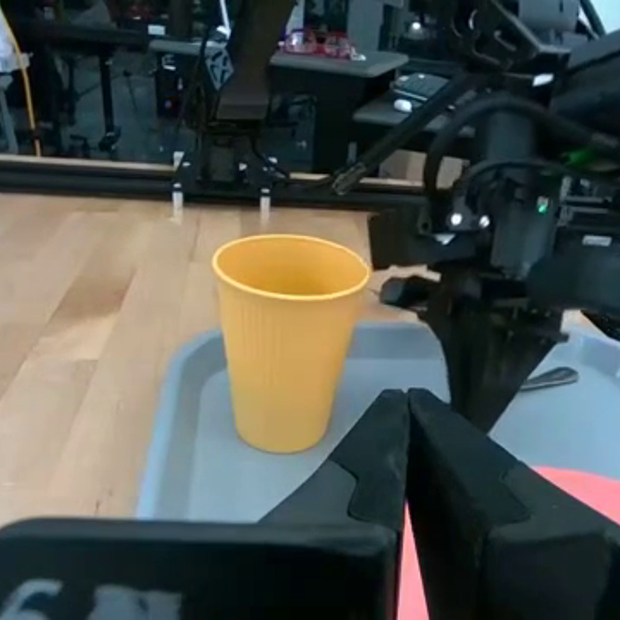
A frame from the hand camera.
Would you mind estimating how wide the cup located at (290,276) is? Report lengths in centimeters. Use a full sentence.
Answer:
The span of the cup located at (290,276) from edge to edge is 6.6 cm.
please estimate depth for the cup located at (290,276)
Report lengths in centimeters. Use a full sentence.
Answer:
Looking through the camera, the cup located at (290,276) is about 32.5 cm away.
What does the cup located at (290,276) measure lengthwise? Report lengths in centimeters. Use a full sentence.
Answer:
At its longest, the cup located at (290,276) measures roughly 12.2 cm.
